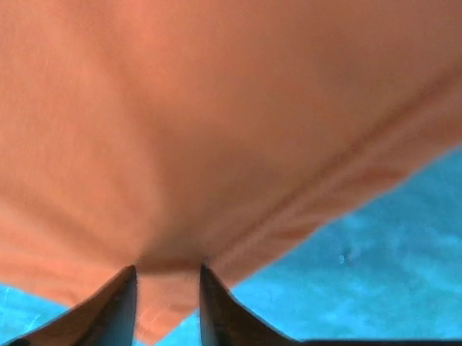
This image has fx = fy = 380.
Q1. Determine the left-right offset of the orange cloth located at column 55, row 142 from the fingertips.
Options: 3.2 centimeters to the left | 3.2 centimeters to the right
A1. 3.2 centimeters to the left

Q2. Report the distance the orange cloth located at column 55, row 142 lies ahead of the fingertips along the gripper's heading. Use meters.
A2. 0.010 meters

